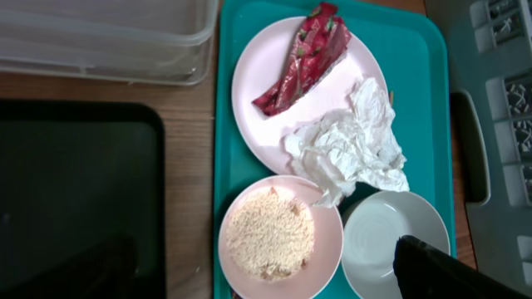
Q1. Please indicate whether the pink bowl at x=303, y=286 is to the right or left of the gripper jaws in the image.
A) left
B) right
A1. B)

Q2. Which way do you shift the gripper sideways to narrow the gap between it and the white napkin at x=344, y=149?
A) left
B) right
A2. B)

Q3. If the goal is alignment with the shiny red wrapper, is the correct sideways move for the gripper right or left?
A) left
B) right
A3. B)

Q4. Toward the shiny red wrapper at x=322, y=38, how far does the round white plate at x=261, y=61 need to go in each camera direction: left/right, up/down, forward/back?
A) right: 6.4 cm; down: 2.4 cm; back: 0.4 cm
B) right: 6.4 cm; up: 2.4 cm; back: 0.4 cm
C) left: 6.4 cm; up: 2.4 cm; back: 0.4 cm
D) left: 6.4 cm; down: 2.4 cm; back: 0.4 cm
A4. B)

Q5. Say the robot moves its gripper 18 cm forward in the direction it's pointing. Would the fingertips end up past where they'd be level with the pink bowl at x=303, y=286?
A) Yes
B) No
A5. A)

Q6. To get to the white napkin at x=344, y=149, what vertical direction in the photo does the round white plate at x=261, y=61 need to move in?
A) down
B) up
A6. A)

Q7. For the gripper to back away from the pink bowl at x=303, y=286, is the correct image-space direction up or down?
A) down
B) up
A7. B)

